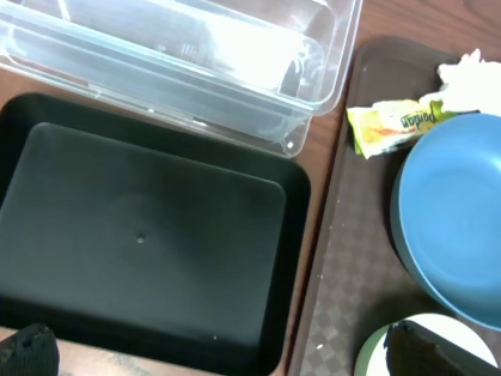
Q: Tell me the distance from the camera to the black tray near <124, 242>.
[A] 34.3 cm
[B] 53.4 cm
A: A
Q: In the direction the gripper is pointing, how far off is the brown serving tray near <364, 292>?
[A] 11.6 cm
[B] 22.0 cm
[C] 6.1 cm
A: B
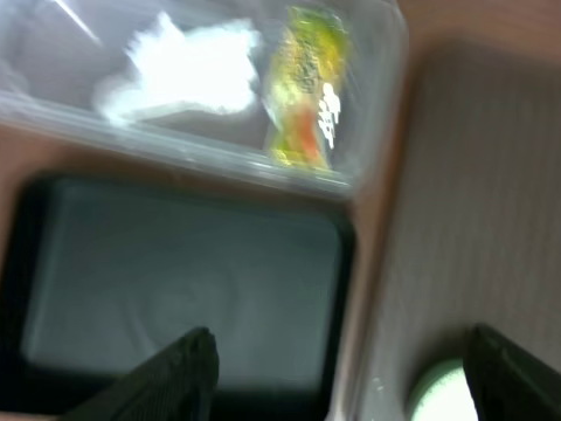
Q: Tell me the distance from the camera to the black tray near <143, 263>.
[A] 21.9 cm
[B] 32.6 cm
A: B
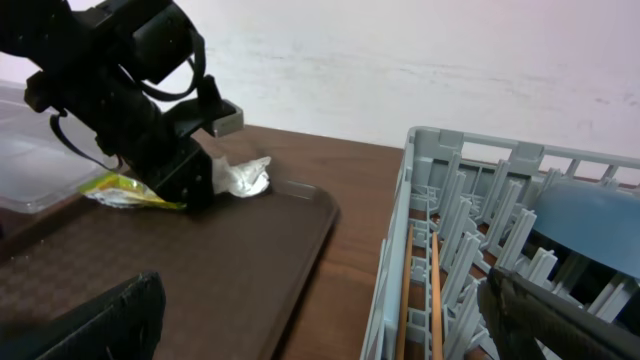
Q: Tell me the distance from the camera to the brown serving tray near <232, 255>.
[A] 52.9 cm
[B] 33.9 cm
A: B
